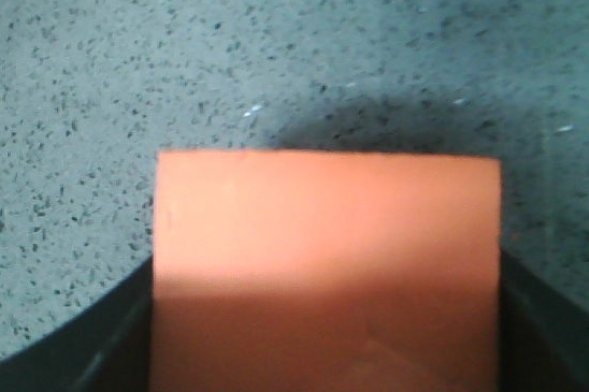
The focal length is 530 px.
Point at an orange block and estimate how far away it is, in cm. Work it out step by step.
Position in the image: (315, 271)
Edges: (154, 271), (498, 271)
Apparent size = 498 - 154 = 344 px
Real size ~ 5.8 cm
Distance = focal length * real size / apparent size = 530 * 5.8 / 344 = 8.9 cm
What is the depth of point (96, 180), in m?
0.179
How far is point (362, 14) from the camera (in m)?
0.179
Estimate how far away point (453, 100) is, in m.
0.172
